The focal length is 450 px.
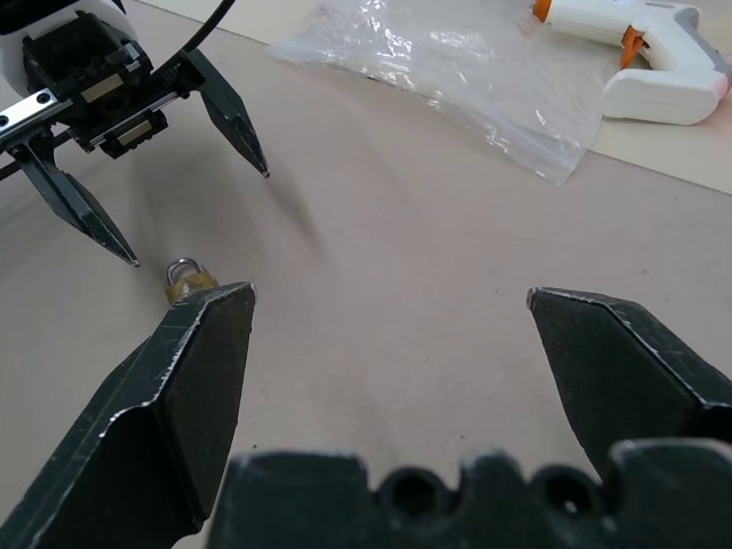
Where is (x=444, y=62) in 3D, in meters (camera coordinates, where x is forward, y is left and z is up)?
(0.343, -0.064, 0.162)

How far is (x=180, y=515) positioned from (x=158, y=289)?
0.199 m

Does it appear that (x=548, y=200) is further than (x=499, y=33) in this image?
No

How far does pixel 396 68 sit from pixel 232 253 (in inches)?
7.71

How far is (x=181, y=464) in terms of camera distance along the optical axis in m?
0.062

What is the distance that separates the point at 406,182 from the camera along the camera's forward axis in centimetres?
28.4

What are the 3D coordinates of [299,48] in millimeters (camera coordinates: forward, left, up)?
(384, 52, 194)

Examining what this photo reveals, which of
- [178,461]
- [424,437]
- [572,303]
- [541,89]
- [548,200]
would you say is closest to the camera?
[178,461]

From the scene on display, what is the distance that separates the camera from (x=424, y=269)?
0.239 metres

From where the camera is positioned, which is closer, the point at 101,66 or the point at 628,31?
the point at 101,66

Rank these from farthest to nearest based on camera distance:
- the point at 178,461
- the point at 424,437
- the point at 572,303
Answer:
1. the point at 424,437
2. the point at 572,303
3. the point at 178,461

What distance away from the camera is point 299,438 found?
18.9 centimetres

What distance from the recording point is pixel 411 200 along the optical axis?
273 mm

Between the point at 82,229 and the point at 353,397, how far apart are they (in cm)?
14.0

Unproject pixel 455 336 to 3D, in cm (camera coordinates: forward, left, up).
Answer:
(21.2, -4.5, -2.9)

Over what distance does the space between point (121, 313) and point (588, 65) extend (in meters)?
0.358

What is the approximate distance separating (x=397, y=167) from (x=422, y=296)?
0.104 meters

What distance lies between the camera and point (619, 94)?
292 millimetres

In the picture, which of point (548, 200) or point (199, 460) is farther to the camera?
point (548, 200)

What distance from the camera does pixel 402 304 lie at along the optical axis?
0.743 ft

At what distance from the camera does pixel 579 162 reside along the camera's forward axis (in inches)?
11.24

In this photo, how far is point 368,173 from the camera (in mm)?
293

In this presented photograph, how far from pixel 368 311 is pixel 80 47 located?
17.6 cm
